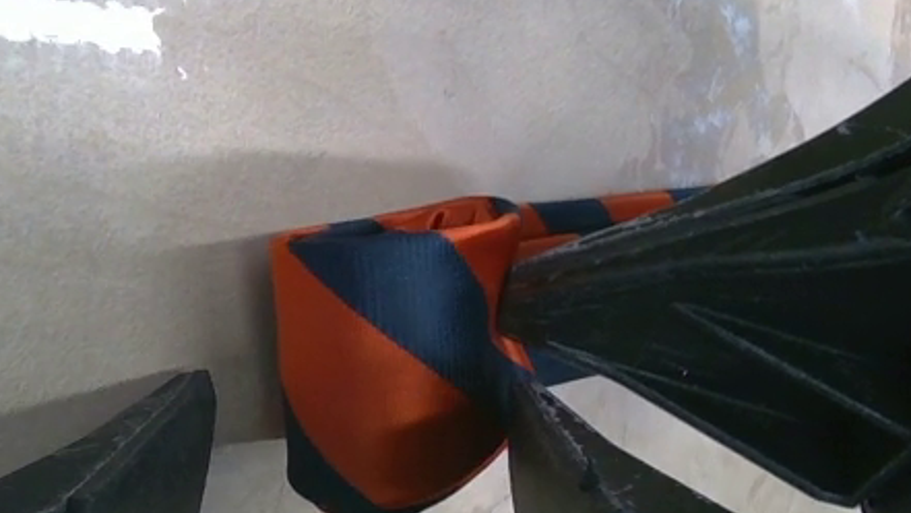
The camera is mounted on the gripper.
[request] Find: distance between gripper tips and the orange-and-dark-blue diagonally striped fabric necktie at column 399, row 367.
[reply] 0.013m.
